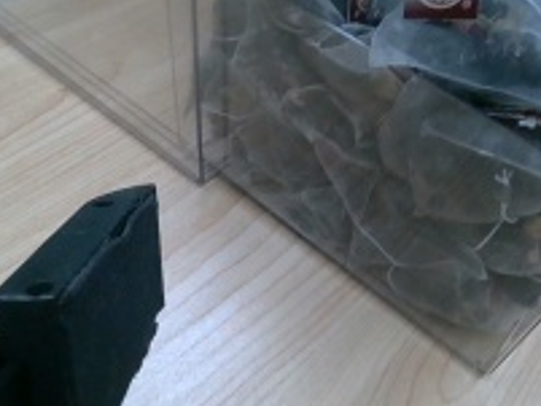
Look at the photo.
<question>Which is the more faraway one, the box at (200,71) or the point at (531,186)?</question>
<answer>box at (200,71)</answer>
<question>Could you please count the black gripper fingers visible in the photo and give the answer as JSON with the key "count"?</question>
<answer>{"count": 1}</answer>
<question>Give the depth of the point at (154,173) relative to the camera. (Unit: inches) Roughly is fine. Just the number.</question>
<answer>10</answer>
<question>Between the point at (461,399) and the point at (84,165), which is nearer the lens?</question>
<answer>point at (461,399)</answer>
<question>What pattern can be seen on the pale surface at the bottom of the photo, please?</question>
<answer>A light wood grain</answer>
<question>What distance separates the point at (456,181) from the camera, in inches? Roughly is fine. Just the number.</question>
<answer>7</answer>
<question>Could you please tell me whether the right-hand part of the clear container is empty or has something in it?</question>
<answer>It has translucent, mesh-like bags in it.</answer>
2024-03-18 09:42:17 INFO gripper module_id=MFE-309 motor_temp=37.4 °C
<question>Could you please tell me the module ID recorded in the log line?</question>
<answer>The module ID recorded is MFE-309.</answer>
